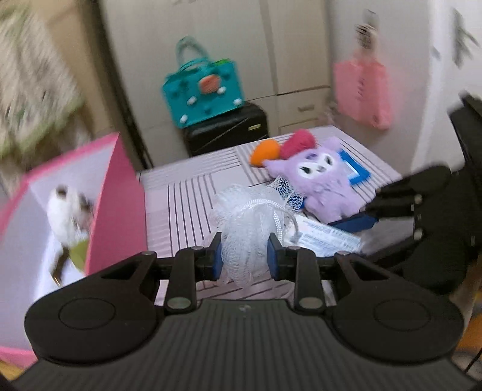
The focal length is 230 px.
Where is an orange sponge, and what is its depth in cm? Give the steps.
Location: (265, 150)
Edge pixels: (249, 159), (280, 145)
Size in pixels = sqrt((280 - 249)^2 + (159 - 145)^2) = 34 px
True size ≈ 5.4 cm
Distance from the camera = focal length * true size / size in pixels = 230 * 5.4 / 34 = 36.5 cm
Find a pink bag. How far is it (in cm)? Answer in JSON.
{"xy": [361, 90], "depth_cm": 80.6}
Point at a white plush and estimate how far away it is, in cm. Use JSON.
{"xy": [64, 210], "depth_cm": 23.8}
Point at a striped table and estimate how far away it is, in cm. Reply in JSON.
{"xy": [187, 204], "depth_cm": 31.3}
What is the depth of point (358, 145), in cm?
37.6
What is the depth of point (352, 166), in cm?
29.9
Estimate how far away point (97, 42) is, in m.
0.80
